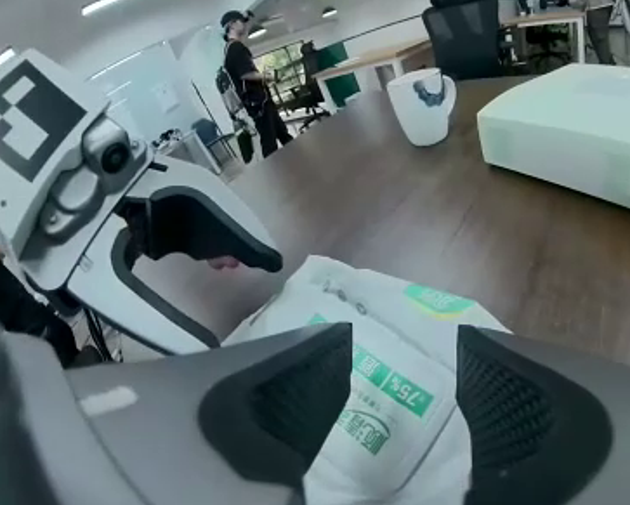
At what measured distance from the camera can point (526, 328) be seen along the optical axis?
0.399 feet

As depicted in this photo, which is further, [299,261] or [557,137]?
[299,261]

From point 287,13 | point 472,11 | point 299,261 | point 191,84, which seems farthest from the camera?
point 191,84

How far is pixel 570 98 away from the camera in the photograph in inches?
5.50

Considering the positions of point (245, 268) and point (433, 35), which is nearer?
point (245, 268)

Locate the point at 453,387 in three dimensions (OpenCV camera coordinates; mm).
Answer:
(55, 62, 100)

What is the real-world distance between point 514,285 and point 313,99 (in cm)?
412.4

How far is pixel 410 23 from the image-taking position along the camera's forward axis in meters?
2.097

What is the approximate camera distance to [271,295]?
266mm

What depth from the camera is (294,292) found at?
0.637ft

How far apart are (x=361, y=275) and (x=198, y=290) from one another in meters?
0.251

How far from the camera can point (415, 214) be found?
0.791 feet

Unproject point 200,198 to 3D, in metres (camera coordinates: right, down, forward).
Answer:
(-0.079, -0.034, 0.182)

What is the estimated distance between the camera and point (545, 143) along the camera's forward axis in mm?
146

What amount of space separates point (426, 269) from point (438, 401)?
0.111 meters

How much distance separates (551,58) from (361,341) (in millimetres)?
4621

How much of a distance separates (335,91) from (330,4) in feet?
8.450

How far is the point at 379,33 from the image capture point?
8.007 feet

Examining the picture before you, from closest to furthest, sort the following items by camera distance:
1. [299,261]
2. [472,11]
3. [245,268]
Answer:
[299,261] < [245,268] < [472,11]

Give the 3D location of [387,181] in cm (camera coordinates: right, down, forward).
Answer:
(8.7, -8.8, 30.9)

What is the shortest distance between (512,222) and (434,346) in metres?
0.133

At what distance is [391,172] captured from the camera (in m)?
0.321

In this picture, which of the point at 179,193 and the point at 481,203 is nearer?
the point at 179,193
